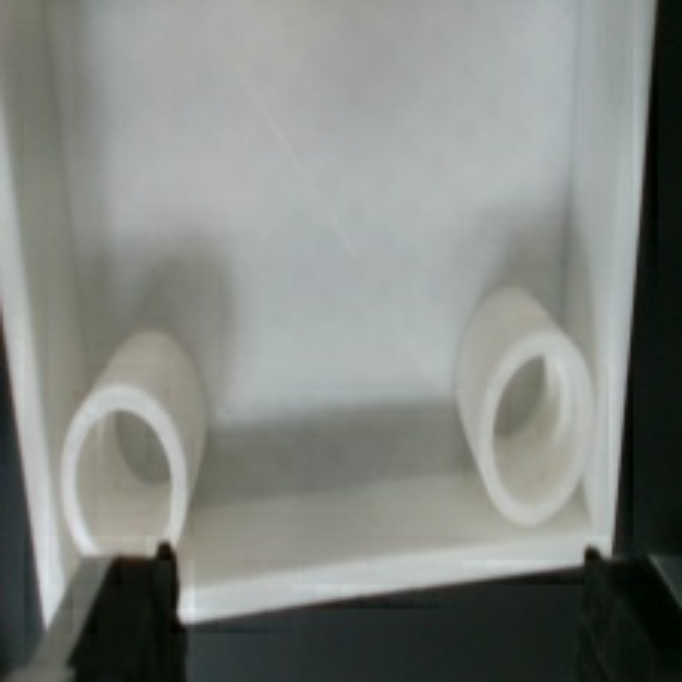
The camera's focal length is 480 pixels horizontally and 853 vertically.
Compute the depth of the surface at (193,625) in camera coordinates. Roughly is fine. around 17 cm
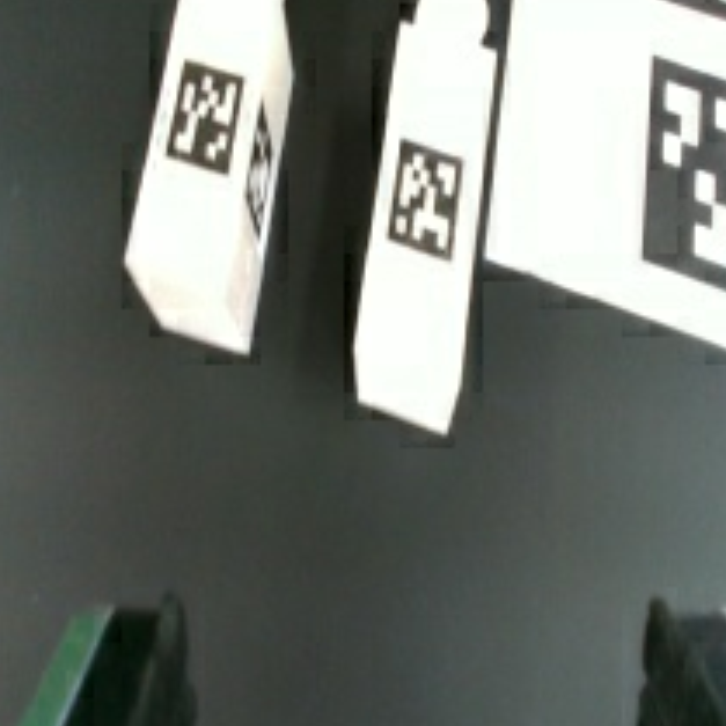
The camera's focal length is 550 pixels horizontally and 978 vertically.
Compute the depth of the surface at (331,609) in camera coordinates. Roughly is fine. around 17 cm
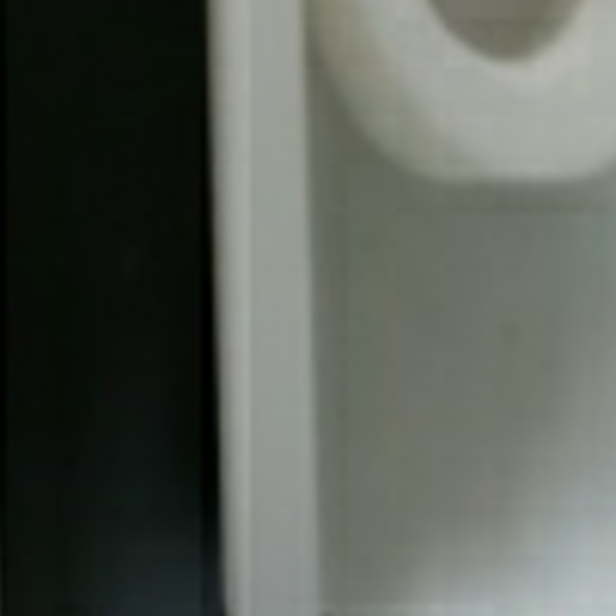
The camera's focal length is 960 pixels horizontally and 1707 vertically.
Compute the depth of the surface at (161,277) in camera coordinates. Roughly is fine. around 10 cm
